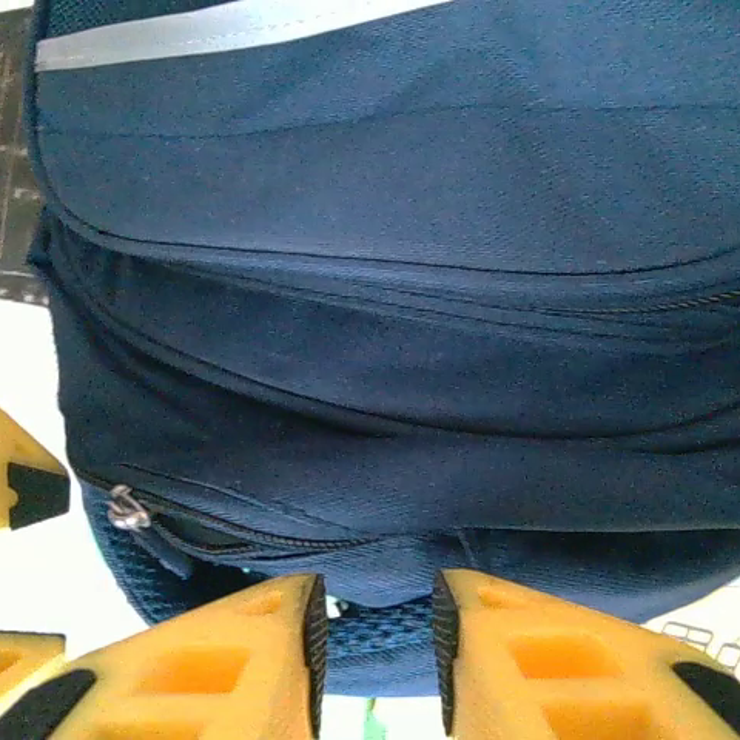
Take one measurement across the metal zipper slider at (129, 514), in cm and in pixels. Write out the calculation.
Real span ≈ 1.1 cm
Edges: (129, 487), (129, 531)
Span in the image = 531 - 487 = 44 px
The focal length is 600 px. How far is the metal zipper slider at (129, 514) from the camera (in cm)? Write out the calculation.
Distance from the camera = focal length · real span / span in the image = 600 · 1.1 / 44 = 15.0 cm
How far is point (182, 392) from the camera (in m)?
0.165
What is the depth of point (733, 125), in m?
0.104
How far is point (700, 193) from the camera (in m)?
0.106
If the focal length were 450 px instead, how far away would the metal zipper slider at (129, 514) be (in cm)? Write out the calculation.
Distance from the camera = focal length · real span / span in the image = 450 · 1.1 / 44 = 11.3 cm
